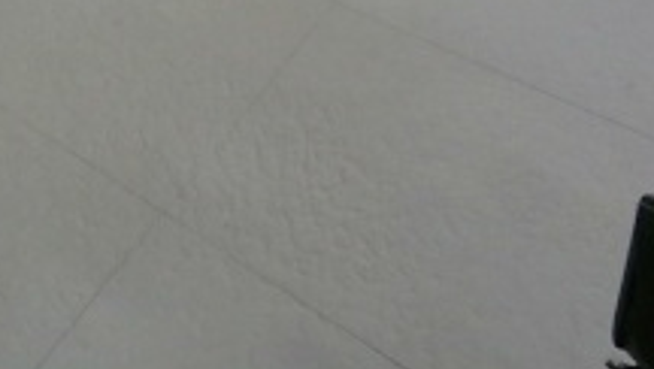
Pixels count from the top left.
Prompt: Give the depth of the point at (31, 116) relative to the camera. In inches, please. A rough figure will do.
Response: 8 in

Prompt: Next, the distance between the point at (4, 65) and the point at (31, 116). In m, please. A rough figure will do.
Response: 0.03 m

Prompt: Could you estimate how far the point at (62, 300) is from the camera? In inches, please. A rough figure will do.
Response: 7 in

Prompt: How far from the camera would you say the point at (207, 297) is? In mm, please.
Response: 177 mm

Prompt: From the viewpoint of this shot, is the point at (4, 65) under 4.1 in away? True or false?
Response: false

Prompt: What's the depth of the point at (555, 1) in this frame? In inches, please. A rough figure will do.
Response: 9 in

